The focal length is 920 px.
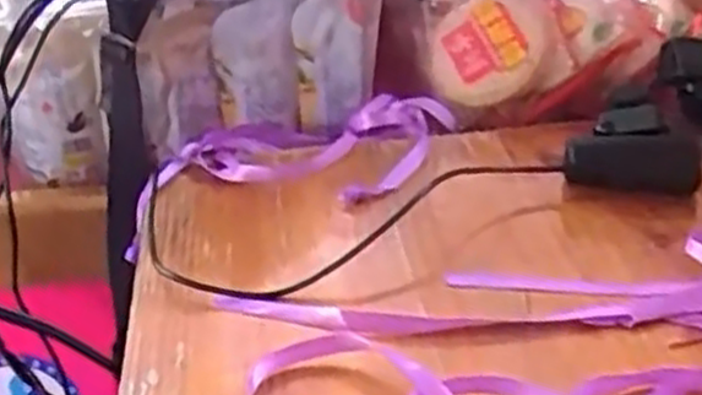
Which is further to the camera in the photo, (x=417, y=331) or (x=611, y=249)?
(x=611, y=249)

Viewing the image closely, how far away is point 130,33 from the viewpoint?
0.56 meters

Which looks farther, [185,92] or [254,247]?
[185,92]

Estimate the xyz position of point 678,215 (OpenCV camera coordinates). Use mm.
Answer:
(178, 9, 513)

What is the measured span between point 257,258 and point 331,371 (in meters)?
0.10

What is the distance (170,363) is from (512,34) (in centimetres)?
33.8

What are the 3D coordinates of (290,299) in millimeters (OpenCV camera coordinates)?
(-30, 51, 458)

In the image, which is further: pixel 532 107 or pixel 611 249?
pixel 532 107

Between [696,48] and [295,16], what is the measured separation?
0.26 m

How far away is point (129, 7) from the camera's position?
569 mm

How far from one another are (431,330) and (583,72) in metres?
0.27

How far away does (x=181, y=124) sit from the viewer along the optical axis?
25.43 inches

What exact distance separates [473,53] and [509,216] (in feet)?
0.49

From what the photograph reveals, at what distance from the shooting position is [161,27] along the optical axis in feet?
2.00

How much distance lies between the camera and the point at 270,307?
0.46m

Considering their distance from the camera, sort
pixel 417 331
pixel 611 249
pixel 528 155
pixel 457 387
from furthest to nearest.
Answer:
pixel 528 155 > pixel 611 249 > pixel 417 331 > pixel 457 387

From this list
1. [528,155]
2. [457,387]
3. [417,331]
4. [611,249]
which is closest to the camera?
[457,387]

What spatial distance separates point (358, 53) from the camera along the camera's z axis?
0.67 metres

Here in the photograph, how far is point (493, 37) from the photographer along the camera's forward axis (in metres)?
0.64

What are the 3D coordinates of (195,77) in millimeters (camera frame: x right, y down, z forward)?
(-108, -83, 631)

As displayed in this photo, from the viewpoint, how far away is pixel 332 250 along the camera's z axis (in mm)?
491

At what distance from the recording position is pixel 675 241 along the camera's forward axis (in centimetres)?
50.0

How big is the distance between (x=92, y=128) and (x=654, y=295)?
377 mm
